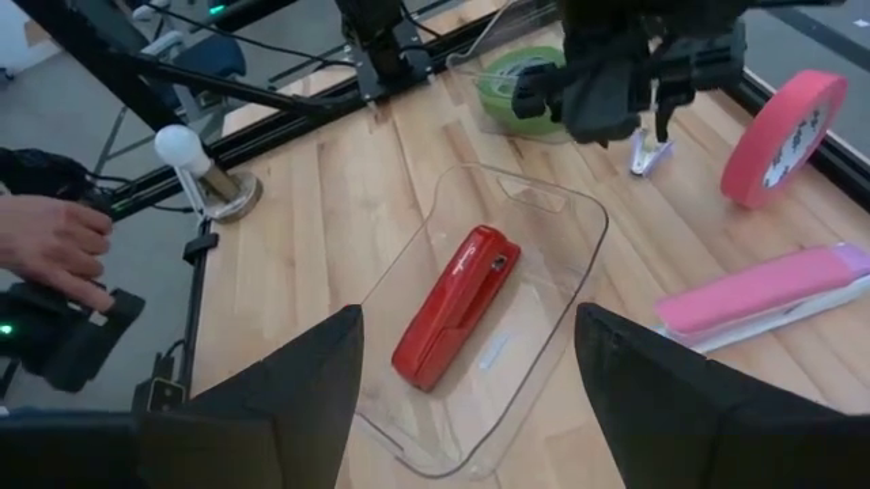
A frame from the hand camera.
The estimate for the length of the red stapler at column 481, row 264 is 0.17 m.
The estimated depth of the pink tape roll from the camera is 0.34 m.
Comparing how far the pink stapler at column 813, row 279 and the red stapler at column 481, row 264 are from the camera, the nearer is the pink stapler.
